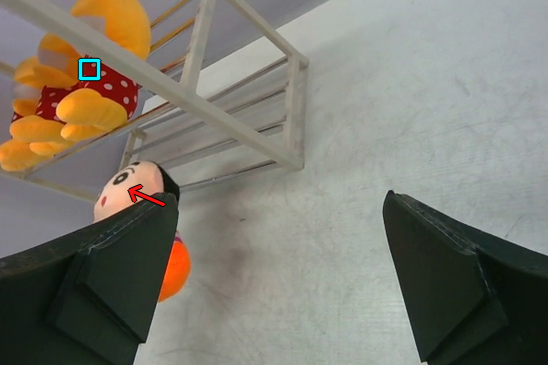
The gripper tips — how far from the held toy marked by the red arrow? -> Looks like 0.330 metres.
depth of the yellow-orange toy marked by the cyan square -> Looks like 0.391 metres.
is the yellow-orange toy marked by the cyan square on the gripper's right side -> No.
